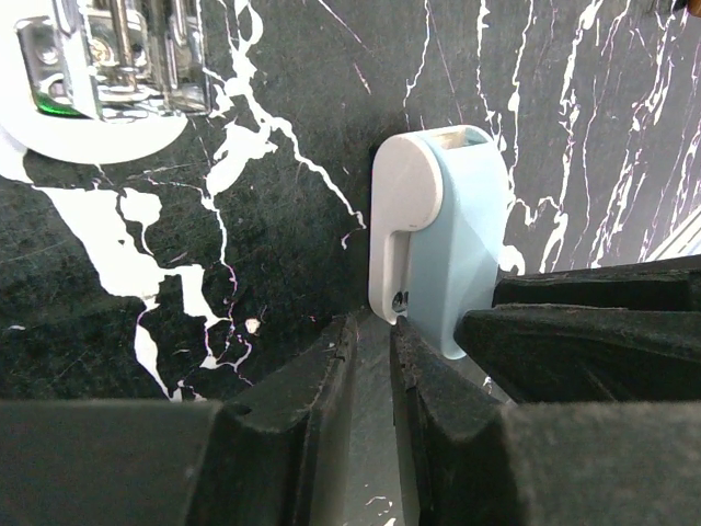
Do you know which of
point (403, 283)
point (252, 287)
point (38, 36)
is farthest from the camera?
point (403, 283)

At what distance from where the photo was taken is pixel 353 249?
0.142m

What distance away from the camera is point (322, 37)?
11.1cm

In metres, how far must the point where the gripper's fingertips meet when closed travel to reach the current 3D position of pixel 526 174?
0.100

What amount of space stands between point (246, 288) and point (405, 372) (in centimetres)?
4.8

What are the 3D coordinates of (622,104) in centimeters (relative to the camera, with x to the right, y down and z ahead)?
(14.2, -8.3, 23.8)

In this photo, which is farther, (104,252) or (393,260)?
(393,260)

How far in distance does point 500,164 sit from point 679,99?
0.853 ft

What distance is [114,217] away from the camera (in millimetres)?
95

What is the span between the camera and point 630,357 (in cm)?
9.2

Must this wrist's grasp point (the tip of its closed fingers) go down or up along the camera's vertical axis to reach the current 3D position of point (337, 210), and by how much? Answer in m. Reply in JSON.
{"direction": "up", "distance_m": 0.034}

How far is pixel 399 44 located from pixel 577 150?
13.5 cm

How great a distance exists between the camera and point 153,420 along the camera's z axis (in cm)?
3.4

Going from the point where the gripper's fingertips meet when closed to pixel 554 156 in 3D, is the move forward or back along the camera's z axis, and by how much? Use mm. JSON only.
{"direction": "forward", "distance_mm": 58}

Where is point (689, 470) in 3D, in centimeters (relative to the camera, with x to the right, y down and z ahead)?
(2.2, 1.4, 3.0)

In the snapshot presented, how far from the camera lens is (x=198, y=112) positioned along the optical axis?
0.096 metres

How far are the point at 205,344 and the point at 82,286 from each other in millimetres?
33

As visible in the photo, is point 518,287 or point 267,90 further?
point 518,287

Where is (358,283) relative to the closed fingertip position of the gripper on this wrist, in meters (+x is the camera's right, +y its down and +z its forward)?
(-0.004, -0.013, 0.000)

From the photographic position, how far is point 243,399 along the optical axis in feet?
0.272

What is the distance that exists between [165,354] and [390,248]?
65 millimetres

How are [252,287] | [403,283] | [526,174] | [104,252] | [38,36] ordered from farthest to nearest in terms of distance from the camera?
[526,174]
[403,283]
[252,287]
[104,252]
[38,36]

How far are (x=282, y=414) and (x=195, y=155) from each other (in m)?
0.058

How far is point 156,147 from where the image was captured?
3.40 inches

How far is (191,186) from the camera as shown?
0.337 ft

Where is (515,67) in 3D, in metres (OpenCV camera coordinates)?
(0.059, -0.069, 0.165)

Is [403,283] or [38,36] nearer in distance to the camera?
[38,36]
